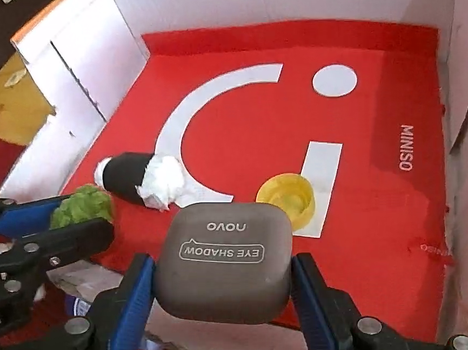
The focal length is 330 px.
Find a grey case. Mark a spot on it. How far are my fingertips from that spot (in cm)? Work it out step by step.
Where the fingertips would meet: at (223, 268), depth ≈ 12.9 cm
Grey case: at (224, 254), depth ≈ 11.2 cm
Forward = object depth - fingertip depth = 11.2 - 12.9 = -1.7 cm
Right of the fingertips ≈ 0.0 cm
Down from the fingertips ≈ -1.0 cm
Total distance = √(forward² + right² + down²) = √((-1.7)² + 0.0² + (-1.0)²) = 2.0 cm
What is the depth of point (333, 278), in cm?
14.5
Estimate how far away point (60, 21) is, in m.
0.212
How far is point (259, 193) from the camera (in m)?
0.175
